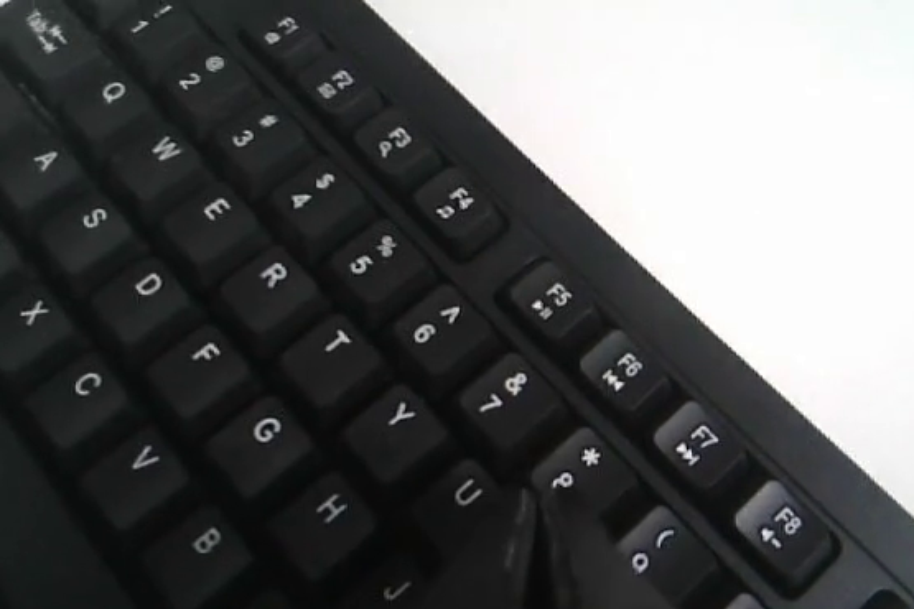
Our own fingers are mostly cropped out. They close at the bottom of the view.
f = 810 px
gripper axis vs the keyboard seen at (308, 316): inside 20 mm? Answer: no
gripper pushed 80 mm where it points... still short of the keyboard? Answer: no
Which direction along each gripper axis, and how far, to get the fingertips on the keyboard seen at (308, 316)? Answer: left by 42 mm, up by 29 mm and forward by 45 mm
